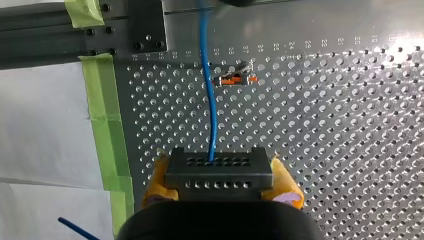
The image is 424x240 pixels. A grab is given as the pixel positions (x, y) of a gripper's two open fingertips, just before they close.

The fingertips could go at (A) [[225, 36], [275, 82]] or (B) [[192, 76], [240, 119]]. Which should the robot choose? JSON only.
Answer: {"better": "B", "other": "misses"}

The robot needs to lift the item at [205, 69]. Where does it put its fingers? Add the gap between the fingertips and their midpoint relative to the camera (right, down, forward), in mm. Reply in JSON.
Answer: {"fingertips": [[176, 64], [238, 116]], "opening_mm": 69, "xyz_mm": [-5, -33, 259]}

